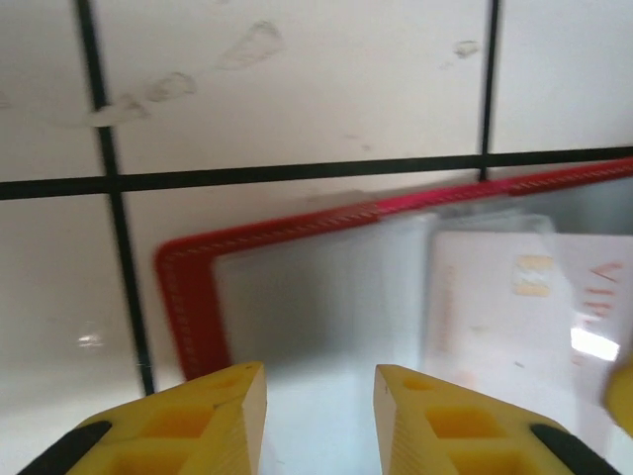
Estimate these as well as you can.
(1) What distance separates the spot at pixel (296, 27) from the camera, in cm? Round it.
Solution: roughly 9 cm
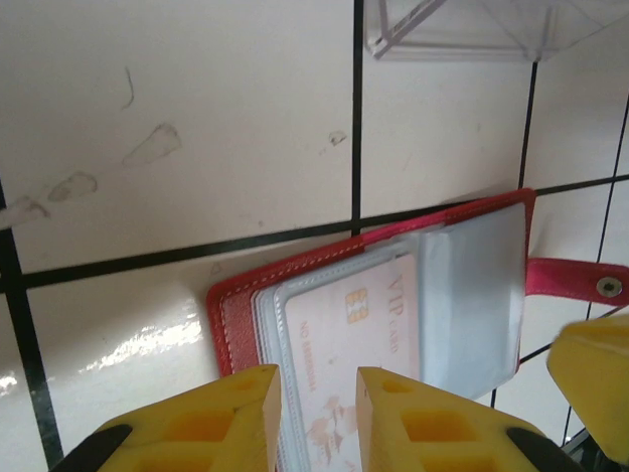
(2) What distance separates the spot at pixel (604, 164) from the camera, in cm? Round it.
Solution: roughly 23 cm
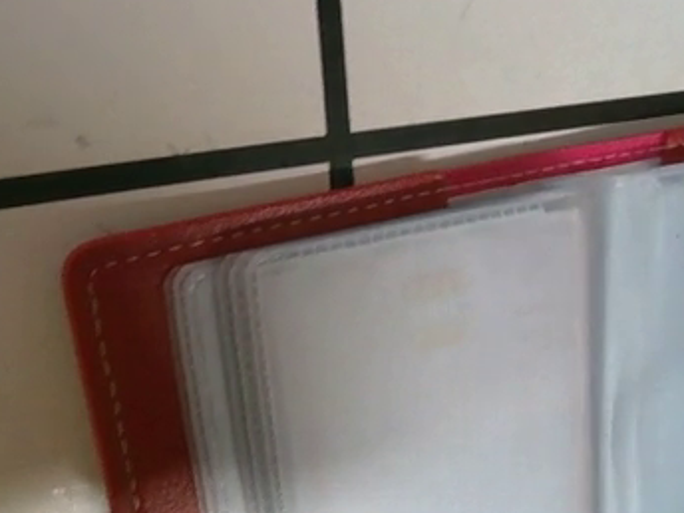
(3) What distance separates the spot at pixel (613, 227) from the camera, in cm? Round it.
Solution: roughly 13 cm
